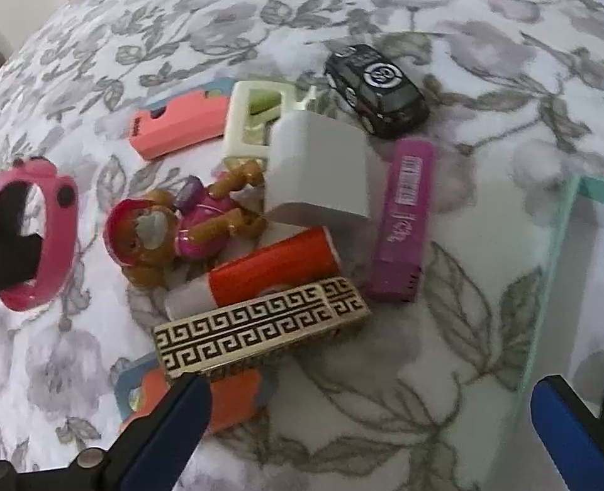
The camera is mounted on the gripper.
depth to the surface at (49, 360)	7.3 inches
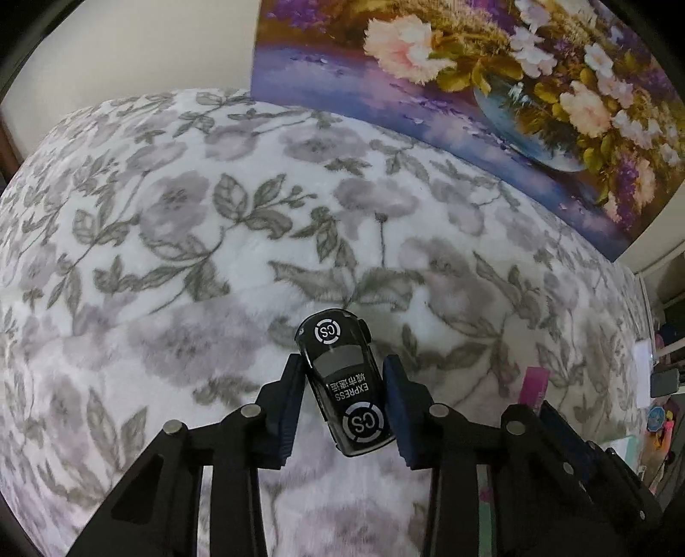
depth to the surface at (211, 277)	5.7 inches
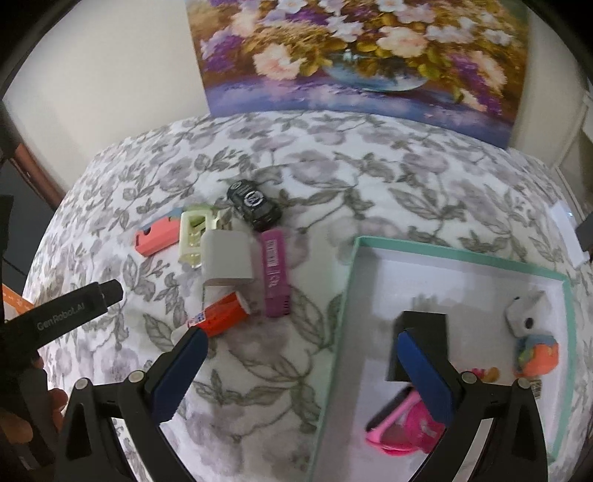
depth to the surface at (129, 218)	10.3 inches
